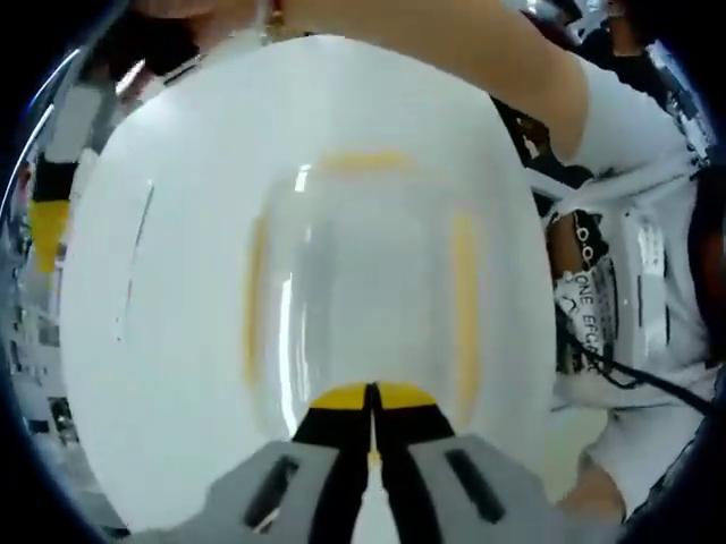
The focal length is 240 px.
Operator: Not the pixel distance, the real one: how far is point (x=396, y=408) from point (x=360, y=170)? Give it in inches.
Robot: 9.1
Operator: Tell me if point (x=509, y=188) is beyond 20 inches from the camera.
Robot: No.
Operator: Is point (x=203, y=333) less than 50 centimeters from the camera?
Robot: Yes.
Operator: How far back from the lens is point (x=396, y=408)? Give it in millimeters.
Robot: 78
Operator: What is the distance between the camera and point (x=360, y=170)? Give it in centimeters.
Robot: 24.4
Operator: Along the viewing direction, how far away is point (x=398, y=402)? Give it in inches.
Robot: 3.2
